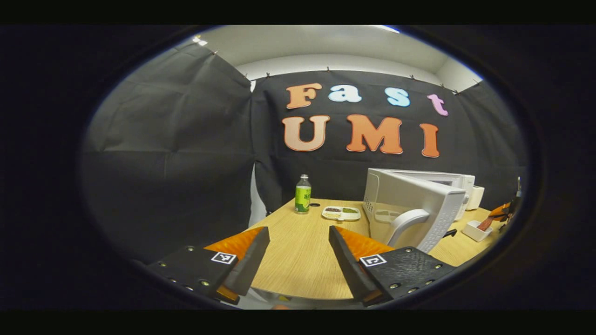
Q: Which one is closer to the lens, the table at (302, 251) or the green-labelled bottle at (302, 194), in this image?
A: table
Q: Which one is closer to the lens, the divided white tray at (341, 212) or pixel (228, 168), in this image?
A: divided white tray at (341, 212)
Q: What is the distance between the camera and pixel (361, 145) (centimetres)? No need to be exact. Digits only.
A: 87
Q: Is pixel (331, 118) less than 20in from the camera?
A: No.
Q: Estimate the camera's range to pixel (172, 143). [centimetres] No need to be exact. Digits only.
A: 47
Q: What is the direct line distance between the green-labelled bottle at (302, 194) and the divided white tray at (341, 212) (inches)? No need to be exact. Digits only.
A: 8
